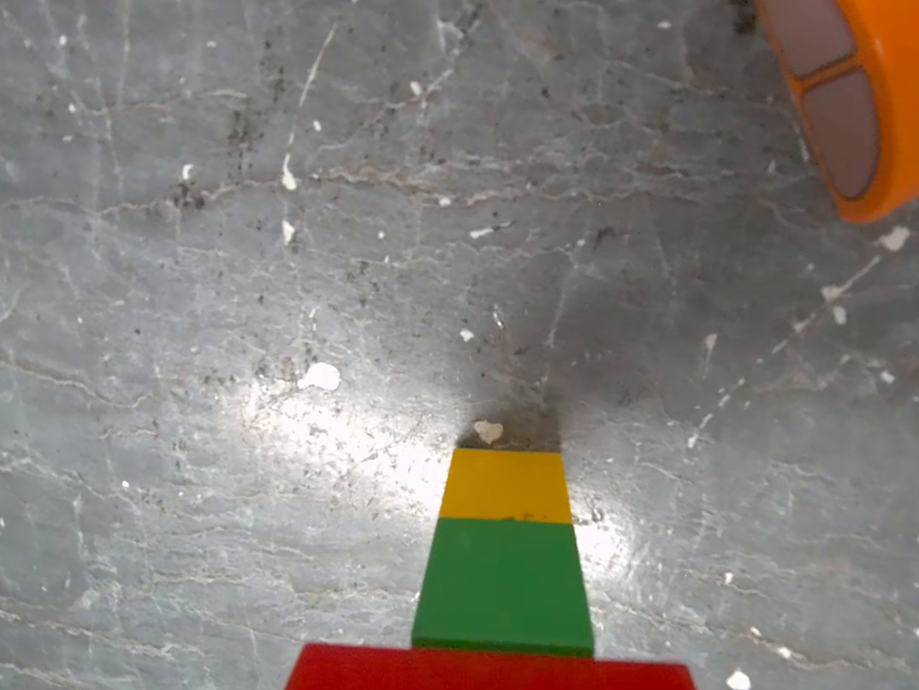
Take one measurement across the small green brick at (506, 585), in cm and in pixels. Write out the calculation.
True size ~ 3.1 cm
Endpoints: (424, 581), (584, 590)
Apparent size = sqrt((584 - 424)**2 + (590 - 581)**2) = 160 px
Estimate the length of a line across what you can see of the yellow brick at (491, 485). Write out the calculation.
True size ~ 3.1 cm
Endpoints: (446, 483), (567, 489)
Apparent size = sqrt((567 - 446)**2 + (489 - 483)**2) = 121 px
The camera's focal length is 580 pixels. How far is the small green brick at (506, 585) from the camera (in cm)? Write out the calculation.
Depth = focal length * true size / apparent size = 580 * 3.1 / 160 = 11.2 cm
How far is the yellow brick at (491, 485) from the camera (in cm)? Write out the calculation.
Depth = focal length * true size / apparent size = 580 * 3.1 / 121 = 14.9 cm
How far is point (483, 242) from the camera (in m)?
0.15
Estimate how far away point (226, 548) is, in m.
0.19
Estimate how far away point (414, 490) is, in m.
0.18
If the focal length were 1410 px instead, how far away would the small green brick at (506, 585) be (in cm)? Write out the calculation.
Depth = focal length * true size / apparent size = 1410 * 3.1 / 160 = 27.3 cm
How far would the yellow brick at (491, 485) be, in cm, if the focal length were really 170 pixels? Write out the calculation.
Depth = focal length * true size / apparent size = 170 * 3.1 / 121 = 4.4 cm
